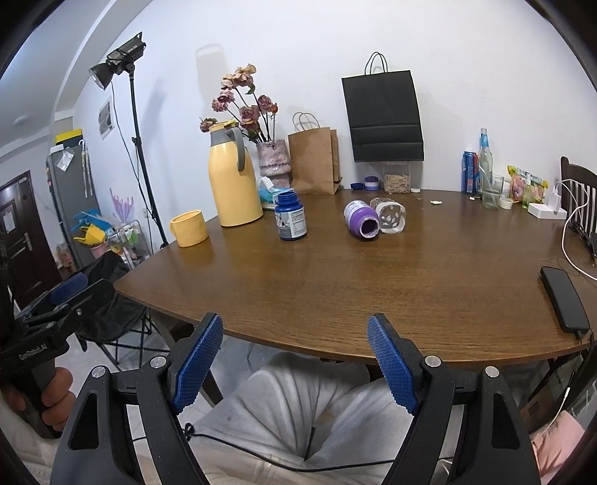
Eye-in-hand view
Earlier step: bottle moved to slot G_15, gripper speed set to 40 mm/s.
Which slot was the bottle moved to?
Slot G_15
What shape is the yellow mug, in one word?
Cylindrical
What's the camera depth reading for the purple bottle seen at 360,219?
Approximately 42.2 centimeters.
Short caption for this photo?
Gripper facing a cluttered wooden table
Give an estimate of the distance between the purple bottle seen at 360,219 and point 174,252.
~47.0 centimeters
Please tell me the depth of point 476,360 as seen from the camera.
The depth is 16.4 centimeters.
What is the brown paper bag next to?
The brown paper bag is next to a vase of dried flowers.
